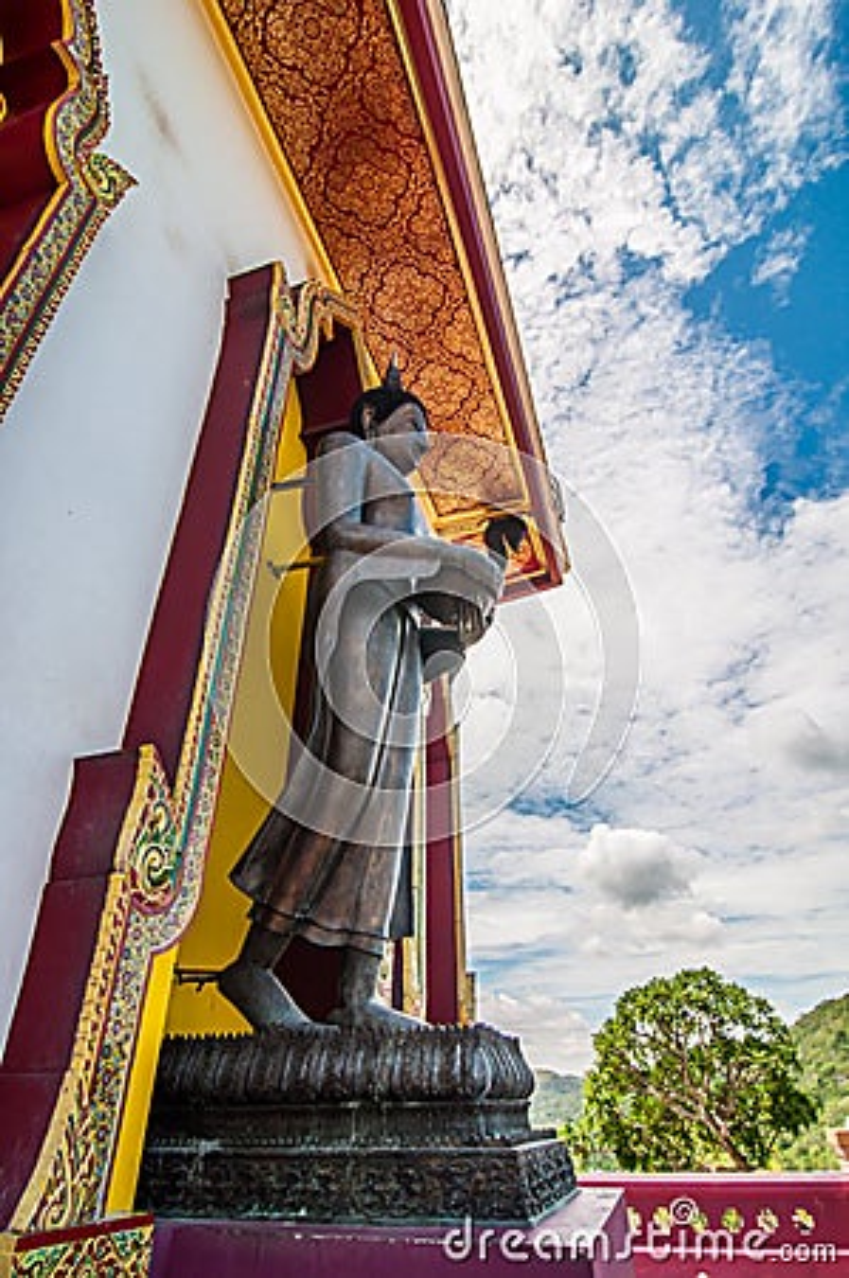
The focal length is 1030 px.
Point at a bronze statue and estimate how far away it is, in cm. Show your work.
Location: (356, 708)
Opposite edges: (305, 1020), (413, 396)
Apparent size = √((413 - 305)² + (1020 - 396)²) = 633 px
Real size ≈ 203.0 cm
Depth = focal length · real size / apparent size = 1030 · 203.0 / 633 = 330.3 cm
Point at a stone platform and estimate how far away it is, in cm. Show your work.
Location: (350, 1128)
Opposite edges: (151, 1123), (566, 1151)
Apparent size = √((566 - 151)² + (1151 - 1123)²) = 416 px
Real size ≈ 100.9 cm
Depth = focal length · real size / apparent size = 1030 · 100.9 / 416 = 249.8 cm
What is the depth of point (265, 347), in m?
3.56
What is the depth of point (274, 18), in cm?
408.0
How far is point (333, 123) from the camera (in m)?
4.42
